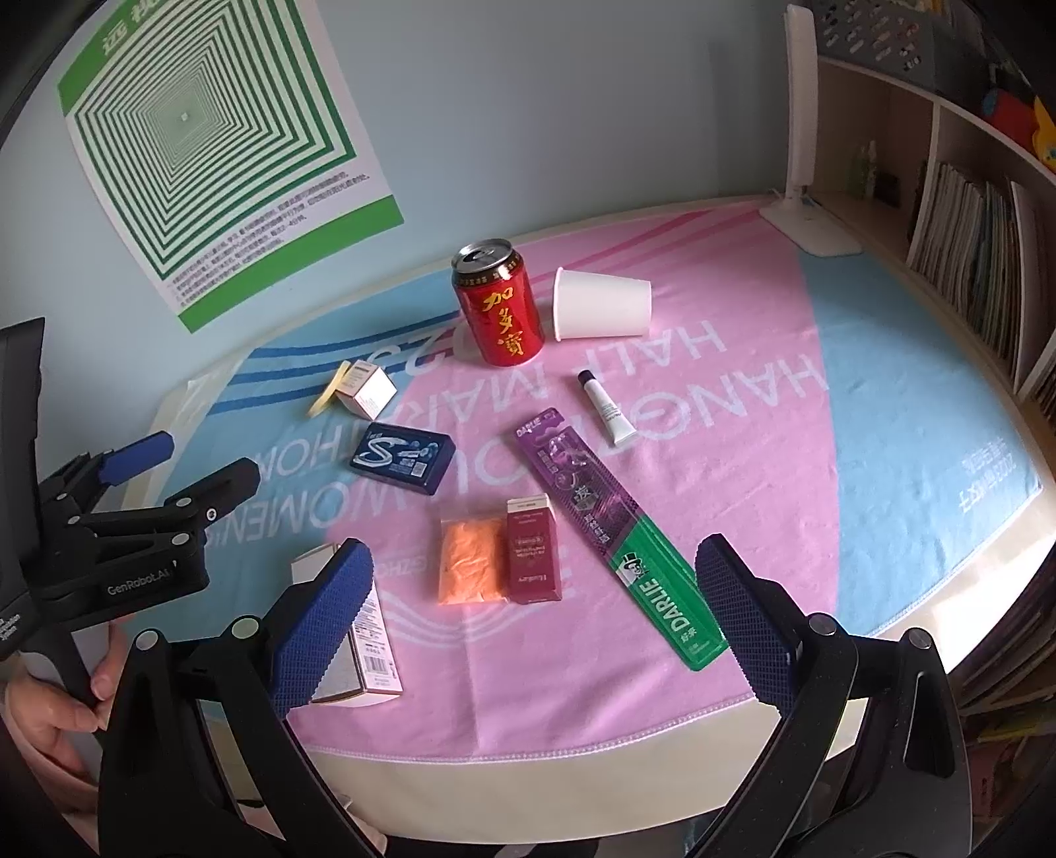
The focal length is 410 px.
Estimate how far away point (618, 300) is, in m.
0.34
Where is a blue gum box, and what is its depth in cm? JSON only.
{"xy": [404, 458], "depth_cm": 32.9}
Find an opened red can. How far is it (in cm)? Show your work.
Pixel: (499, 304)
Endpoints: (463, 315), (532, 292)
Span in pixels = sqrt((532 - 463)**2 + (315 - 292)**2) = 73 px
Real span ~ 6.3 cm
Distance = focal length * real span / span in pixels = 410 * 6.3 / 73 = 35.4 cm
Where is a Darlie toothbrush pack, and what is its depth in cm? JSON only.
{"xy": [613, 528], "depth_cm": 27.1}
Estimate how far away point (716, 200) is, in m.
0.53
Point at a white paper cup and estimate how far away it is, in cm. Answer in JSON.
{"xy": [600, 304], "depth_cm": 34.4}
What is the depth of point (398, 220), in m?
0.53
